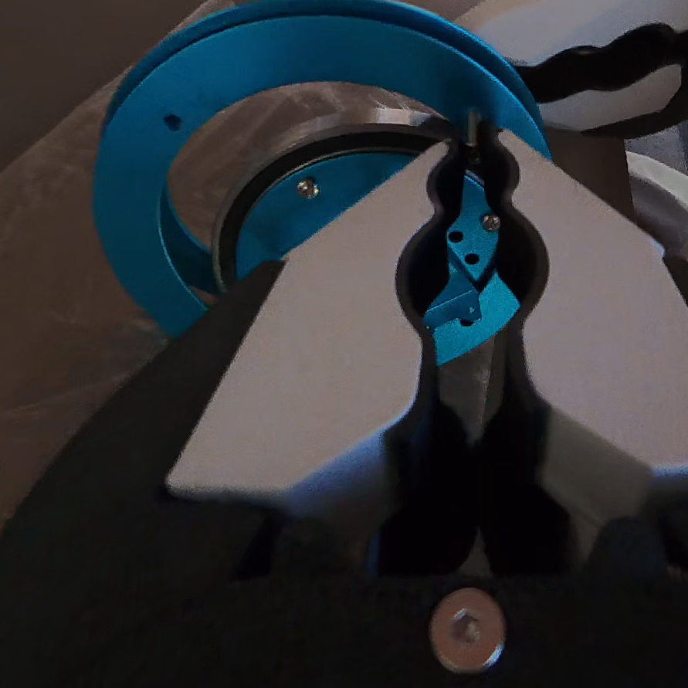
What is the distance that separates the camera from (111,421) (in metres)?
0.082

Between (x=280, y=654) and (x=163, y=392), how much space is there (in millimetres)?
36

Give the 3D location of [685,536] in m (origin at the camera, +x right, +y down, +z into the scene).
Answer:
(0.033, 0.019, 0.060)

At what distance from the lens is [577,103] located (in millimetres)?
168

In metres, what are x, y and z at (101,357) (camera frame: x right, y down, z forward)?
(-0.065, 0.001, 0.200)

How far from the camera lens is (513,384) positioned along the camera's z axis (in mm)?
79

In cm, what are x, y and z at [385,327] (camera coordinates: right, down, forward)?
(0.6, -0.3, 8.6)

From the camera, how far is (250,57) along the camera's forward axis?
0.429 feet

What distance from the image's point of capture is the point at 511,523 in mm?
202

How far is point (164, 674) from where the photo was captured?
58 millimetres

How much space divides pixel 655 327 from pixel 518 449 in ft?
0.462

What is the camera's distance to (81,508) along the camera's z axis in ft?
0.245

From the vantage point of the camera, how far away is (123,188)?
6.16 inches

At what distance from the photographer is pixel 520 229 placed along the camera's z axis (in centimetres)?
9.9
